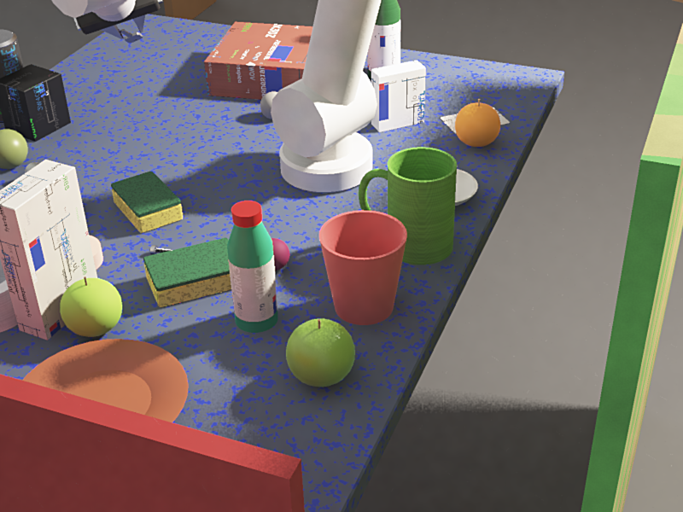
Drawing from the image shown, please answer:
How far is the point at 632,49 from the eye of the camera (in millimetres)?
3263

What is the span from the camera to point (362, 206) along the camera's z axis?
3.899ft

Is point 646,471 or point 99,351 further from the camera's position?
point 646,471

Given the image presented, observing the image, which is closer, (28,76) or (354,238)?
(354,238)

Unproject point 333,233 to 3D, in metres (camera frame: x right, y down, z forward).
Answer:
(-0.009, -0.024, 1.083)

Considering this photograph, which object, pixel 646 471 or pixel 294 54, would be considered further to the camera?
pixel 646 471

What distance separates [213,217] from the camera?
1.264 meters

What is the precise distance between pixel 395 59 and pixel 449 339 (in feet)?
2.431

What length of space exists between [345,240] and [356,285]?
0.074 m

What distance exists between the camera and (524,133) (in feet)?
4.668

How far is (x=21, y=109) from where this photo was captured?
4.643 feet

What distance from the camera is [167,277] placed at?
1.112 m

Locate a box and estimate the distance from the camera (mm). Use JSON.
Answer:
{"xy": [43, 244], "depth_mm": 1030}

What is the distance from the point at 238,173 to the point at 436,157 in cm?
30.9

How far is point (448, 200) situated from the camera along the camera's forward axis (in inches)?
44.66

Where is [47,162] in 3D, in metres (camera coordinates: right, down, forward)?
(-0.307, -0.098, 1.052)

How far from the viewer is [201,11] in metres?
3.606

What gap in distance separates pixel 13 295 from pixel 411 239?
1.442 feet
